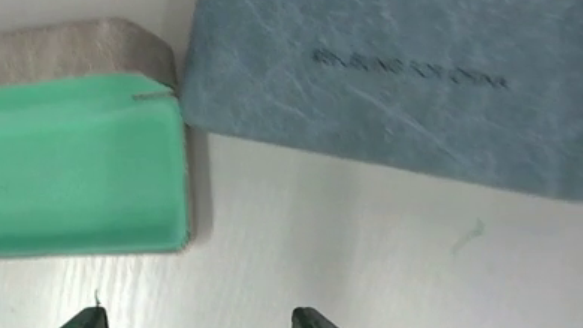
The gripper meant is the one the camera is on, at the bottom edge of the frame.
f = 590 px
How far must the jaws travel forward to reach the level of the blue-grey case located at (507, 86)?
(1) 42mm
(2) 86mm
2
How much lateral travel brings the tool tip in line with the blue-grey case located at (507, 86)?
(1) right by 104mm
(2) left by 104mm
1
